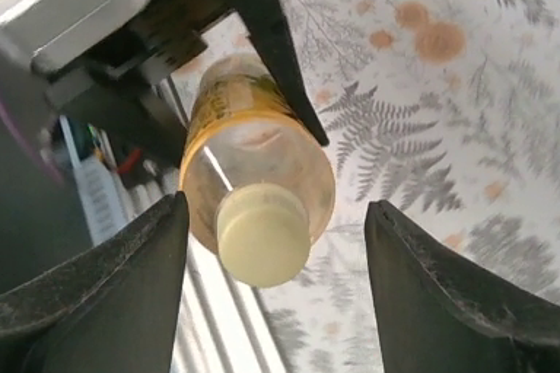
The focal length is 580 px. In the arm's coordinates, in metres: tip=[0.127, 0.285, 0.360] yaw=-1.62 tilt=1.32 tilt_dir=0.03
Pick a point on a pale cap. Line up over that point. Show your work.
Pale cap: at (261, 233)
Spot straight below the gripper: (307, 243)
Gap right in the picture ≈ -0.013 m
Gap up in the picture ≈ 0.002 m
Picture right, in the arm's axes = (cos(yaw), sin(yaw)) = (cos(-1.62), sin(-1.62)) = (-0.049, -0.999)
Picture up, in the arm's axes = (-sin(yaw), cos(yaw)) = (0.999, -0.049)
Move = gap right × picture right + gap up × picture up = -0.013 × (-0.049, -0.999) + 0.002 × (0.999, -0.049) = (0.003, 0.013) m
New position = tip + move = (0.127, 0.285) + (0.003, 0.013) = (0.130, 0.298) m
Distance to move = √(0.003² + 0.013²) = 0.013 m
Lined up before moving (within 0.02 m)? 0.013 < 0.02, so yes
